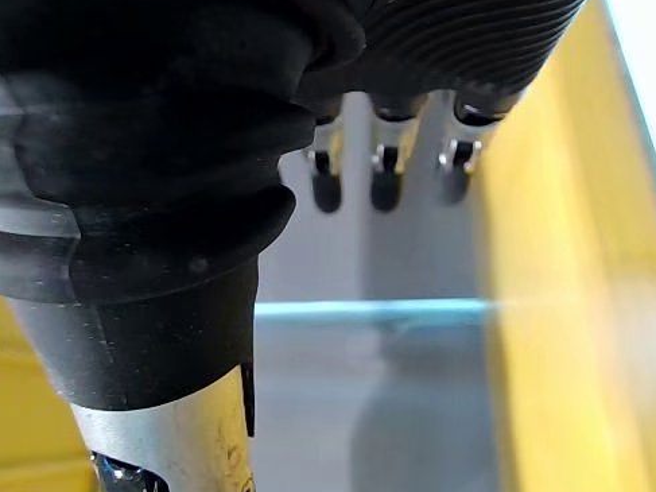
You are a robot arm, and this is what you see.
Say which is nearer to the lens: the spot at pixel <394, 68> or the spot at pixel <214, 268>.

The spot at pixel <214, 268>.

Estimate depth: the spot at pixel <214, 485>. [centimetres] A rough figure will do. Say it as you would aloud.

Nine centimetres.

Is it the case that the spot at pixel <101, 302> lies farther from the camera than the spot at pixel <171, 488>? Yes or no?

No.

How far are the spot at pixel <422, 59> and the spot at pixel <101, 302> from each other? [centimetres] A rough figure will do. Say it as you would aloud.

Eight centimetres.

